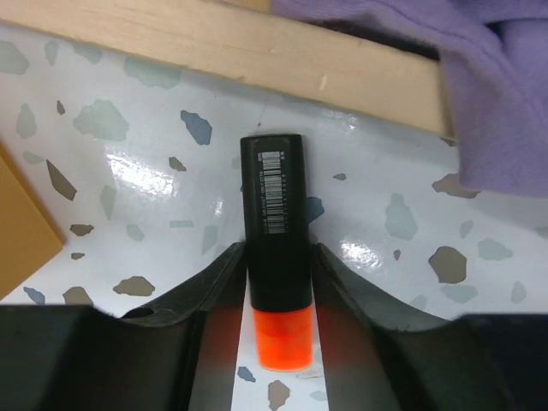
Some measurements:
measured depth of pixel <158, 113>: 5 inches
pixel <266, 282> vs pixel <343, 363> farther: Pixel <266, 282>
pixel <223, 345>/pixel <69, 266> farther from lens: Pixel <69, 266>
